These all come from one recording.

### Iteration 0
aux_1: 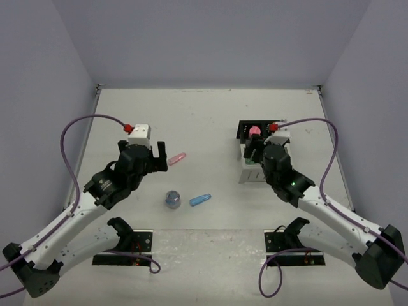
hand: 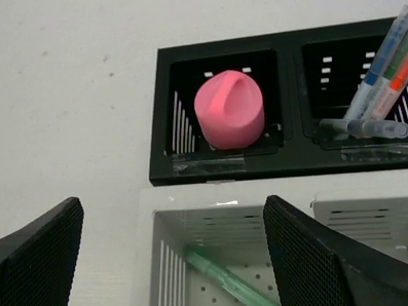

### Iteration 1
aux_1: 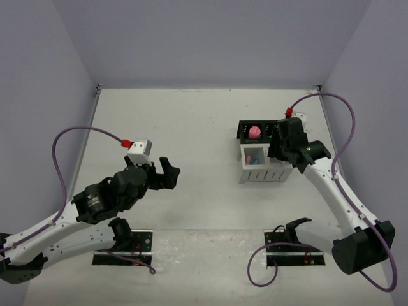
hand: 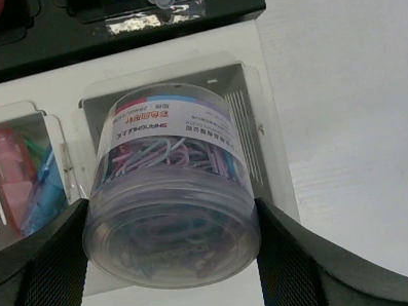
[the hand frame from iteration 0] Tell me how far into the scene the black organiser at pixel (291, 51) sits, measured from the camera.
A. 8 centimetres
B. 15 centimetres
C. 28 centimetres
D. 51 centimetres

C

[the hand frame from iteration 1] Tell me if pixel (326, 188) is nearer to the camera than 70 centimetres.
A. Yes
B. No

A

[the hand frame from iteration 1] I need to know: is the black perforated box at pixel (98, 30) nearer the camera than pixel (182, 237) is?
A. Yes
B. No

B

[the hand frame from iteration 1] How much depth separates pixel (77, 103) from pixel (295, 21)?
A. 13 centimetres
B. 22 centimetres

A

